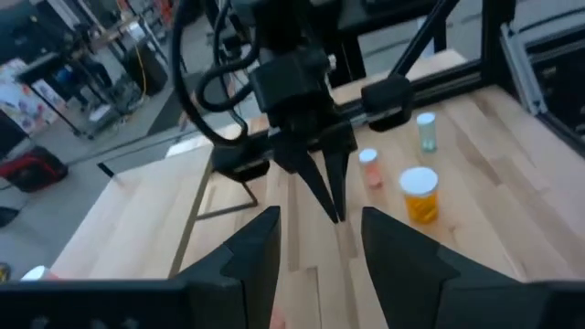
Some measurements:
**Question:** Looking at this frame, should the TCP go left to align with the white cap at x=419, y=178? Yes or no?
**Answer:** No

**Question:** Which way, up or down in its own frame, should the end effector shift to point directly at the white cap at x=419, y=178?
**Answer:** Down

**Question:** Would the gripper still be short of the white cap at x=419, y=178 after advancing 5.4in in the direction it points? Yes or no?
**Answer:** Yes

